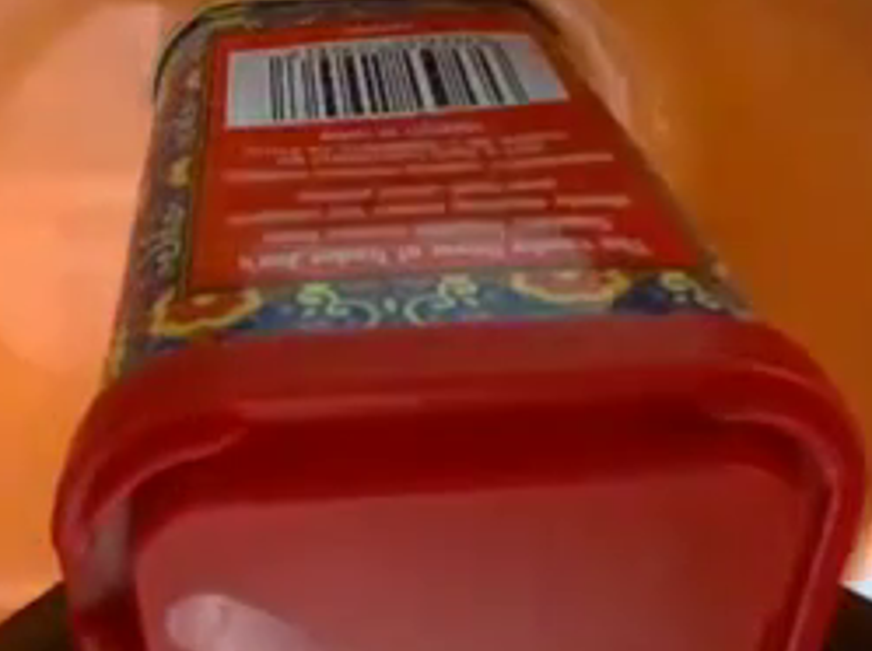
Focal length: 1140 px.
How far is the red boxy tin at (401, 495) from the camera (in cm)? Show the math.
Real size ≈ 4.5 cm
Opposite edges: (61, 495), (859, 495)
Apparent size = 859 − 61 = 798 px
Depth = focal length × real size ÷ apparent size = 1140 × 4.5 ÷ 798 = 6.4 cm
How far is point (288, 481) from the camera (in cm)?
6.3
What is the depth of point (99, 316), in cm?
19.4
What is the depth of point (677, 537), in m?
0.065
